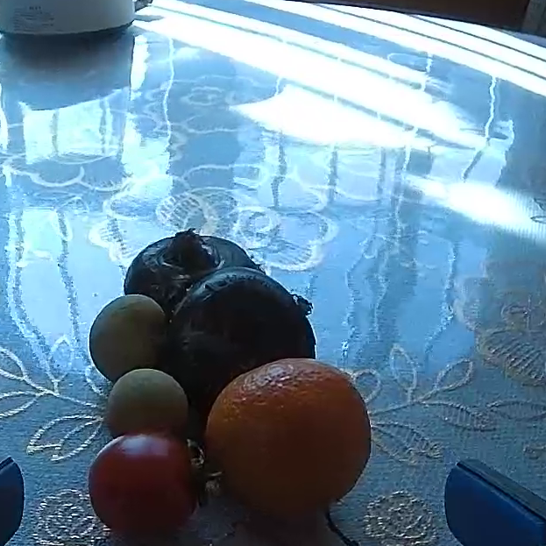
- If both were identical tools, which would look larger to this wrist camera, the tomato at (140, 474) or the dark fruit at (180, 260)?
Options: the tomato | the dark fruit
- the tomato
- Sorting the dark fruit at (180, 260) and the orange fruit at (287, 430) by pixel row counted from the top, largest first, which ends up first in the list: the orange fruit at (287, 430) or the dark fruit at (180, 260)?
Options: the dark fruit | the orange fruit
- the orange fruit
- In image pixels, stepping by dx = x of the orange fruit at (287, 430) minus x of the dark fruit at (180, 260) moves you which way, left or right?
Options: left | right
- right
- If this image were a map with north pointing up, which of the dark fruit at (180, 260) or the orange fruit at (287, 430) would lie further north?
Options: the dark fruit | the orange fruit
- the dark fruit
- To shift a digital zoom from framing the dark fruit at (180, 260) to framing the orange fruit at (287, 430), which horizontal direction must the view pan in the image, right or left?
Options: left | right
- right
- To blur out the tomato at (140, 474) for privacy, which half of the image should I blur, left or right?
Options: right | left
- left
